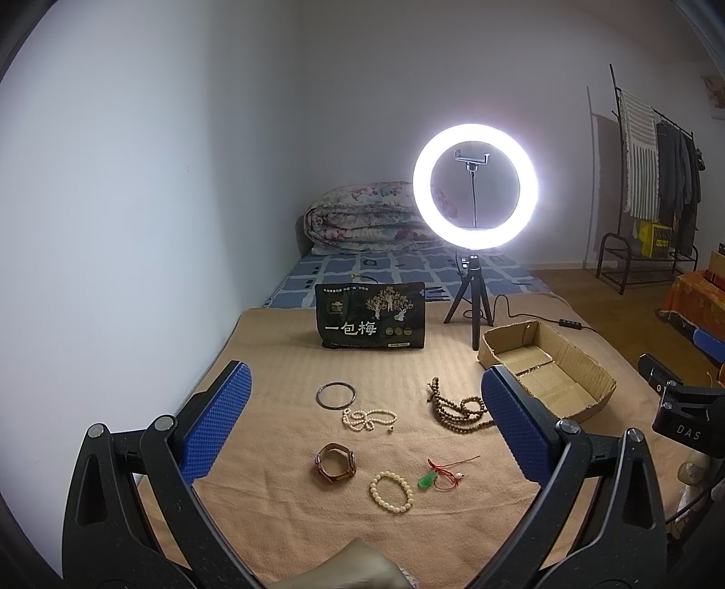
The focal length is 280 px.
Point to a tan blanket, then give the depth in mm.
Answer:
(281, 372), 541 mm

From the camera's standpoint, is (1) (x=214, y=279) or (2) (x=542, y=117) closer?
(1) (x=214, y=279)

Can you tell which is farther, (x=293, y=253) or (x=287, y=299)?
(x=293, y=253)

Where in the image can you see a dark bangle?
[335,395]

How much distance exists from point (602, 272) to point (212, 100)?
2571 millimetres

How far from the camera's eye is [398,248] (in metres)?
1.36

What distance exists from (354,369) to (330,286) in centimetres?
18.1

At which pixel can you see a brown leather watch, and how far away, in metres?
(335, 463), 0.342 metres

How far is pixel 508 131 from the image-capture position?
58.80 inches

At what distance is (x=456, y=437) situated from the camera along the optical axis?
0.36 meters

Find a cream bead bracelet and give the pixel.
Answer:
[391,492]

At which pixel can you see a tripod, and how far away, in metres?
(474,291), 0.585 metres

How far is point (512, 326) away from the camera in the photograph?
1.732ft

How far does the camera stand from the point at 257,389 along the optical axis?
19.30 inches

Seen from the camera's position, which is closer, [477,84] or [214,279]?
[214,279]

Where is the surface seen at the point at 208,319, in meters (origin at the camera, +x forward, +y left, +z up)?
(0.583, 0.365, -0.078)

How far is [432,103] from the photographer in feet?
4.74

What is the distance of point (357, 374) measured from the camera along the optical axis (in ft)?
1.75

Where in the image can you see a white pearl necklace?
(368,418)

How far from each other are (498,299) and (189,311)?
2.698 ft

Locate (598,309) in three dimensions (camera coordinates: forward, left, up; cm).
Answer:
(122.9, -140.1, -14.1)

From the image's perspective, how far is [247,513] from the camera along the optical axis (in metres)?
0.25

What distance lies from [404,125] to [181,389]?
171.9 cm
